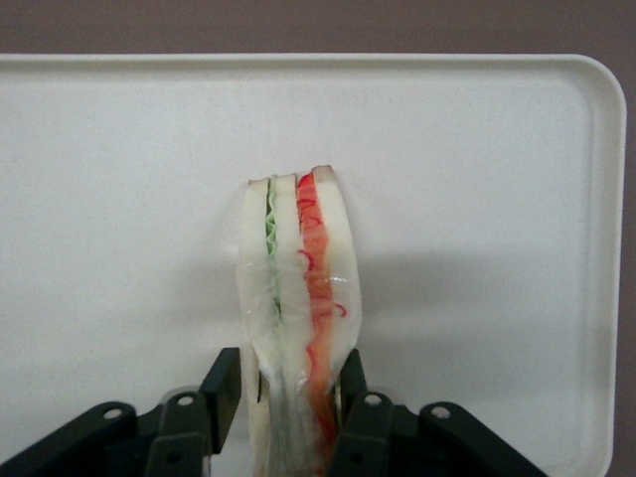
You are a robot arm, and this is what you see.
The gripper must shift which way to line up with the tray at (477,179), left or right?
Right.

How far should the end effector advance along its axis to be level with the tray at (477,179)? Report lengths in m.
About 0.067 m.

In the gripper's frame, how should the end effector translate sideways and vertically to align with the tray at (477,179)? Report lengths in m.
0.101 m to the right, 0.079 m up.

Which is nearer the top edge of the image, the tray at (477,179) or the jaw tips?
The tray at (477,179).

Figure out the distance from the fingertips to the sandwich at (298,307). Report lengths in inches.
About 1.2 in.

